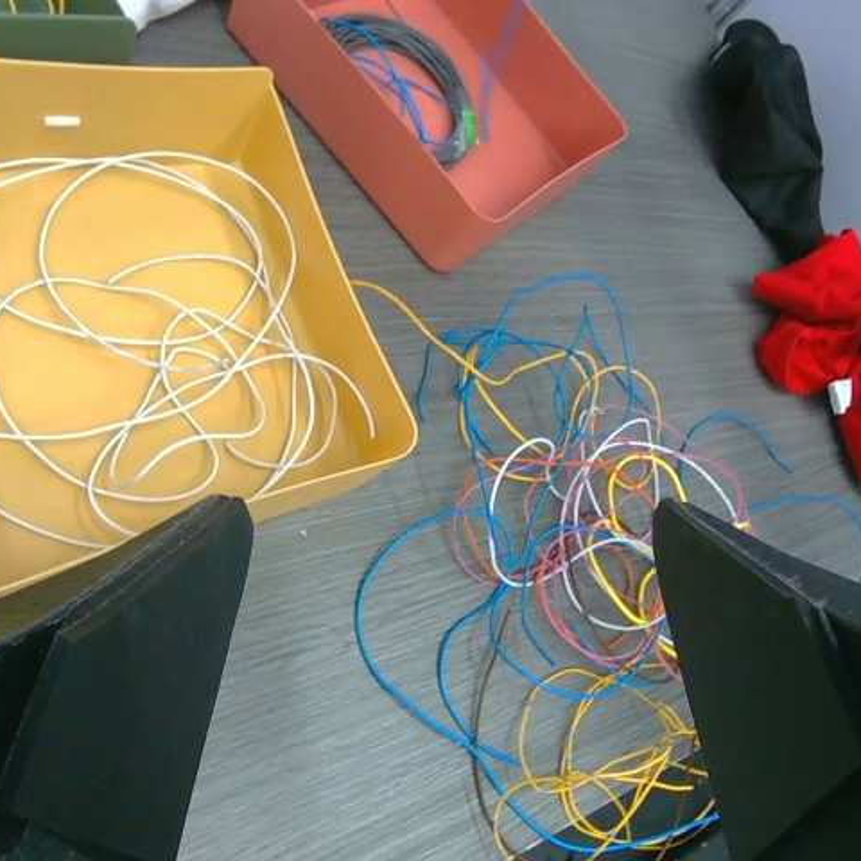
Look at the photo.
For the green tray seen at <92, 34> versus the orange tray seen at <555, 124>, the item nearer the tool tip is the green tray.
